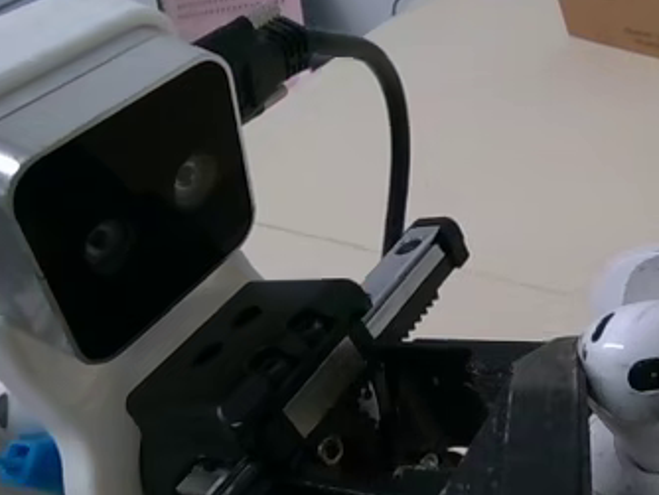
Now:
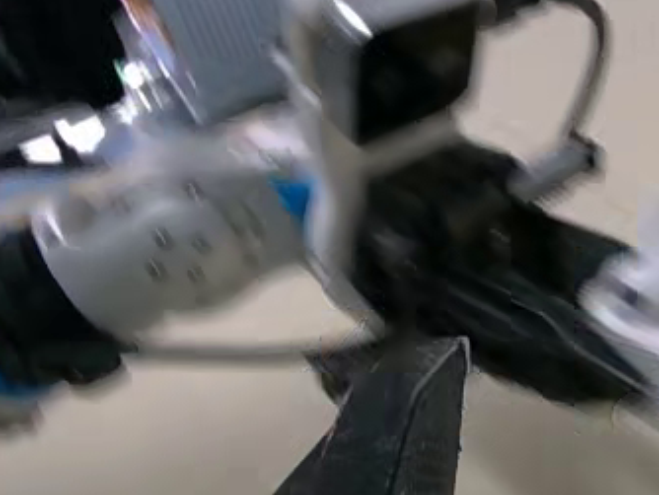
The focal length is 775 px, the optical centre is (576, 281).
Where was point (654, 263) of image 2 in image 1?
moved
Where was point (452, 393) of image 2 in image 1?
on the gripper
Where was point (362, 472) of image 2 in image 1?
on the gripper
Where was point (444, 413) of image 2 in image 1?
on the gripper
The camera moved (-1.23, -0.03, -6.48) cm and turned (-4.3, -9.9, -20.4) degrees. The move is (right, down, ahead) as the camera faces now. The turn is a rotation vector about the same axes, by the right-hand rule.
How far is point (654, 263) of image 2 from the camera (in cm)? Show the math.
Same point in image 1: it moved, so can't triangulate
Estimated depth ≈ 18.6 cm
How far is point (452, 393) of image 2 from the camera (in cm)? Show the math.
Same point in image 1: it moves with the camera, so can't triangulate
Estimated depth ≈ 9.5 cm
